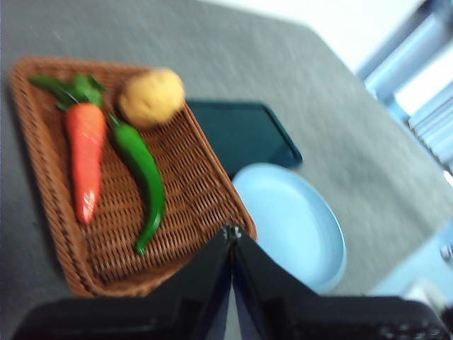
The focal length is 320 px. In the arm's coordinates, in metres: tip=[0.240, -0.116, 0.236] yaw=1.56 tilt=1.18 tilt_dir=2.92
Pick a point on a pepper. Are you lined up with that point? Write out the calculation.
Pepper: at (144, 180)
Going straight down, the gripper lands: below the image
Error right in the image ≈ -0.019 m
Error up in the image ≈ 0.174 m
Image right, in the arm's axes = (cos(yaw), sin(yaw)) = (cos(1.56), sin(1.56)) = (0.011, 1.000)
Image up, in the arm's axes = (-sin(yaw), cos(yaw)) = (-1.000, 0.011)
Move = error right × image right + error up × image up = -0.019 × (0.011, 1.000) + 0.174 × (-1.000, 0.011) = (-0.174, -0.017) m
Target = tip + move = (0.240, -0.116) + (-0.174, -0.017) = (0.066, -0.133) m
Length of the move = √((-0.174)² + (-0.017)²) = 0.175 m
Lined up (within 0.02 m)? 0.175 ≥ 0.02, so no
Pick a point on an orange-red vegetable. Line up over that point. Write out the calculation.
Orange-red vegetable: at (86, 156)
Going straight down, the gripper lands: below the image
Error right in the image ≈ -0.084 m
Error up in the image ≈ 0.177 m
Image right, in the arm's axes = (cos(yaw), sin(yaw)) = (cos(1.56), sin(1.56)) = (0.011, 1.000)
Image up, in the arm's axes = (-sin(yaw), cos(yaw)) = (-1.000, 0.011)
Move = error right × image right + error up × image up = -0.084 × (0.011, 1.000) + 0.177 × (-1.000, 0.011) = (-0.178, -0.082) m
Target = tip + move = (0.240, -0.116) + (-0.178, -0.082) = (0.062, -0.198) m
Length of the move = √((-0.178)² + (-0.082)²) = 0.196 m
Lined up already (within 0.02 m)? 0.196 ≥ 0.02, so no
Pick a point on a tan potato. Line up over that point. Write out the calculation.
Tan potato: at (150, 96)
Going straight down, the gripper lands: below the image
Error right in the image ≈ -0.041 m
Error up in the image ≈ 0.263 m
Image right, in the arm's axes = (cos(yaw), sin(yaw)) = (cos(1.56), sin(1.56)) = (0.011, 1.000)
Image up, in the arm's axes = (-sin(yaw), cos(yaw)) = (-1.000, 0.011)
Move = error right × image right + error up × image up = -0.041 × (0.011, 1.000) + 0.263 × (-1.000, 0.011) = (-0.263, -0.038) m
Target = tip + move = (0.240, -0.116) + (-0.263, -0.038) = (-0.023, -0.154) m
Length of the move = √((-0.263)² + (-0.038)²) = 0.266 m
Lined up already (within 0.02 m)? 0.266 ≥ 0.02, so no
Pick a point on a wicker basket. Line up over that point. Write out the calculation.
Wicker basket: at (195, 173)
Going straight down, the gripper lands: below the image
Error right in the image ≈ 0.039 m
Error up in the image ≈ 0.205 m
Image right, in the arm's axes = (cos(yaw), sin(yaw)) = (cos(1.56), sin(1.56)) = (0.011, 1.000)
Image up, in the arm's axes = (-sin(yaw), cos(yaw)) = (-1.000, 0.011)
Move = error right × image right + error up × image up = 0.039 × (0.011, 1.000) + 0.205 × (-1.000, 0.011) = (-0.205, 0.041) m
Target = tip + move = (0.240, -0.116) + (-0.205, 0.041) = (0.035, -0.075) m
Length of the move = √((-0.205)² + 0.041²) = 0.209 m
Lined up already (within 0.02 m)? 0.209 ≥ 0.02, so no
